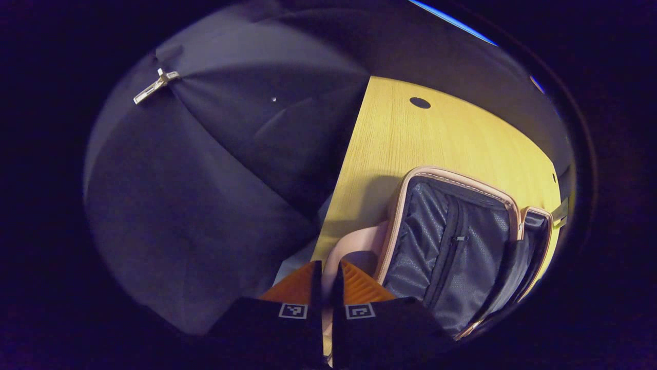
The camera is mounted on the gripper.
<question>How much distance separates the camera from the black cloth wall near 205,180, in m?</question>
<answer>The estimated depth of the black cloth wall near 205,180 from the camera is 0.271 m.</answer>
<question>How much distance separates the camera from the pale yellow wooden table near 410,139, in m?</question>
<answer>The estimated depth of the pale yellow wooden table near 410,139 from the camera is 0.269 m.</answer>
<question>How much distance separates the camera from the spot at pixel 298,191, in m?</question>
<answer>The estimated depth of the spot at pixel 298,191 from the camera is 0.540 m.</answer>
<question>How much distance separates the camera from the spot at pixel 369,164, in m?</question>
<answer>The estimated depth of the spot at pixel 369,164 from the camera is 0.258 m.</answer>
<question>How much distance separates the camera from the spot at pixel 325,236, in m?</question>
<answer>The estimated depth of the spot at pixel 325,236 from the camera is 0.213 m.</answer>
